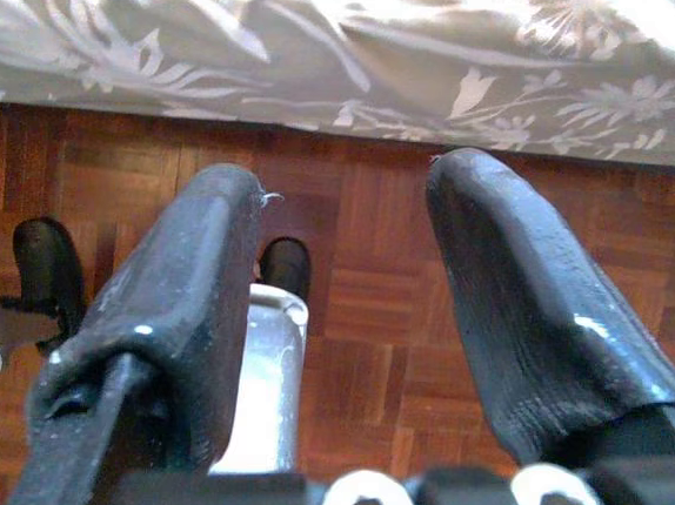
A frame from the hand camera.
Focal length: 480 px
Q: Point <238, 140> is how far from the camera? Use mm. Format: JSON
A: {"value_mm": 654}
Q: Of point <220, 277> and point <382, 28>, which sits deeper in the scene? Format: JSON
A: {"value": "point <382, 28>"}
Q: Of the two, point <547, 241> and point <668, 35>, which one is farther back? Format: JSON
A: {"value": "point <668, 35>"}
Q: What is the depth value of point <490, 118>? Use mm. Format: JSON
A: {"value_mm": 467}
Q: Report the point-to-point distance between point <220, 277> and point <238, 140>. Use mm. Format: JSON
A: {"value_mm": 625}
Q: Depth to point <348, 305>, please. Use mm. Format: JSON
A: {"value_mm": 707}
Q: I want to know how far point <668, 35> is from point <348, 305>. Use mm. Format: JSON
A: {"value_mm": 501}
